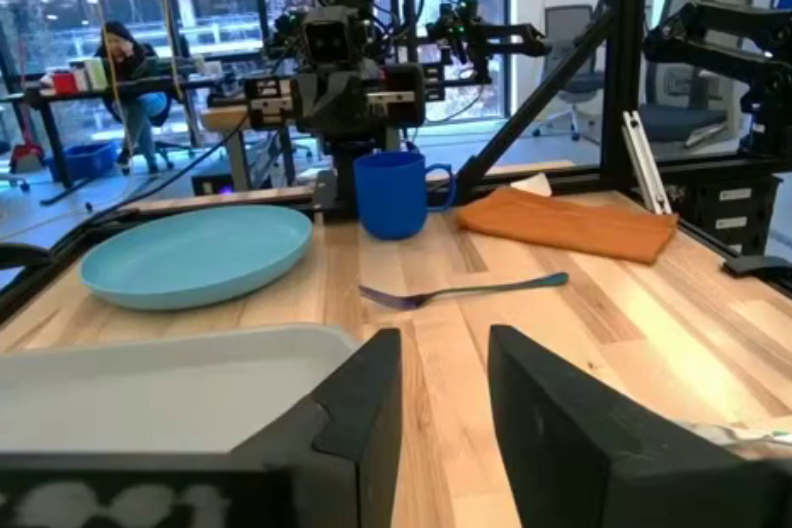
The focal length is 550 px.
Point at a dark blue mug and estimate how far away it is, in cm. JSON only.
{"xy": [389, 172], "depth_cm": 64.9}
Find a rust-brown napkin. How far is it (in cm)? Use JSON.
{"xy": [596, 230], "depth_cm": 64.9}
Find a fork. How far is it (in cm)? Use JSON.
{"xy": [404, 302], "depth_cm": 52.8}
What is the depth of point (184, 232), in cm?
74.5
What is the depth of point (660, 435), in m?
0.064
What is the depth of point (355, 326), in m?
0.497
